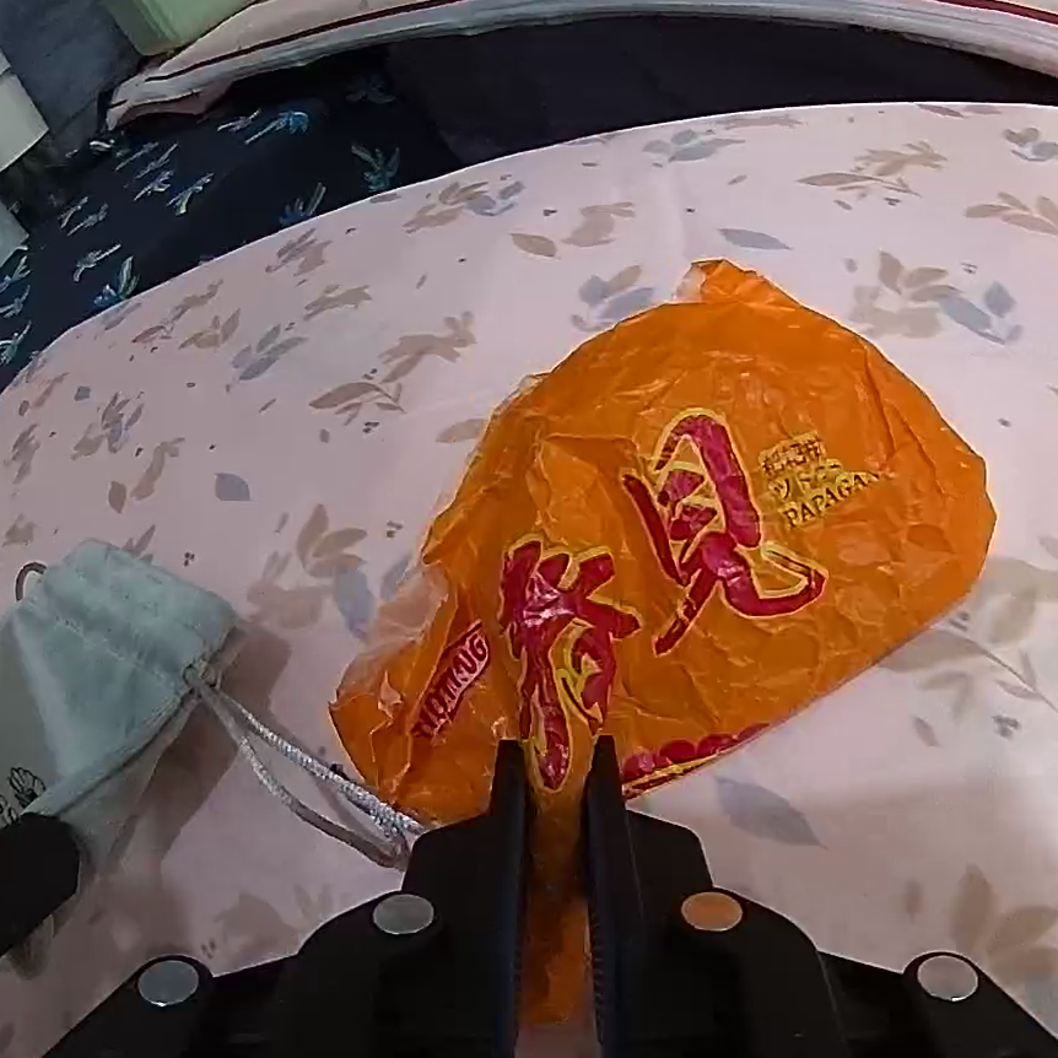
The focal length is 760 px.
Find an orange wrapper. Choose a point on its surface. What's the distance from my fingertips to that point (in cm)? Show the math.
Where the fingertips would meet: at (564, 789), depth ≈ 12.9 cm
Orange wrapper: at (721, 511), depth ≈ 11.1 cm
Ahead = object depth - fingertip depth = 11.1 - 12.9 = -1.8 cm
Right of the fingertips ≈ 2.3 cm
Down from the fingertips ≈ -4.7 cm
Straight-line distance = √(ahead² + right² + down²) = √((-1.8)² + 2.3² + (-4.7)²) = 5.5 cm
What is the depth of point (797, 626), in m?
0.114
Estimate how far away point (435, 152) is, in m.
0.586
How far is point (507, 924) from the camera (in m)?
0.079
